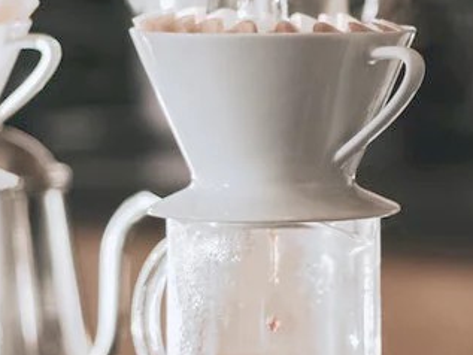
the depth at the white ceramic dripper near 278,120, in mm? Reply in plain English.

The distance from the camera to the white ceramic dripper near 278,120 is 1372mm.

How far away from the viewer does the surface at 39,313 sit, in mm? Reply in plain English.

The camera is separated from the surface at 39,313 by 1712mm.

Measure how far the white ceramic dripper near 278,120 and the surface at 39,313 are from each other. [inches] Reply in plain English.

The 3D distance between the white ceramic dripper near 278,120 and the surface at 39,313 comes to 15in.

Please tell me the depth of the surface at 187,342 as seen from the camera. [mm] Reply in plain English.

In camera coordinates, the surface at 187,342 has a depth of 1413mm.

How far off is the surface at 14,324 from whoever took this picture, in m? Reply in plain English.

The z-distance from the camera to the surface at 14,324 is 1.70m.

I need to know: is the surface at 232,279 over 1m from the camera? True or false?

True

